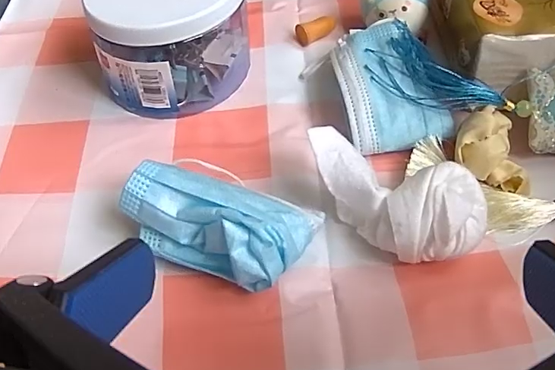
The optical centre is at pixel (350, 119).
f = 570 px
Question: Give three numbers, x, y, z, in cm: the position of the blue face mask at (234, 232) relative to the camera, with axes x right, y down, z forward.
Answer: (-4.5, 5.2, 23.6)

